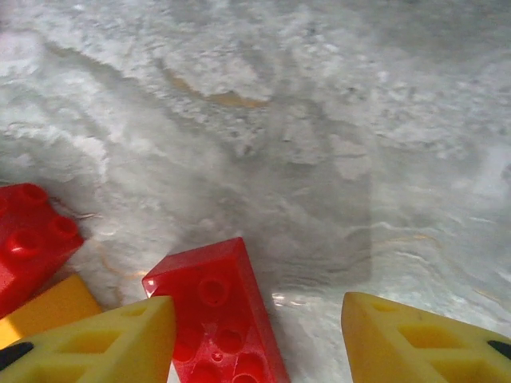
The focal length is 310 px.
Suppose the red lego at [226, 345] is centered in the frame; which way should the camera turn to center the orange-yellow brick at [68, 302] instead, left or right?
left
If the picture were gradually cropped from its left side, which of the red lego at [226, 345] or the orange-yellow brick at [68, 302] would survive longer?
the red lego
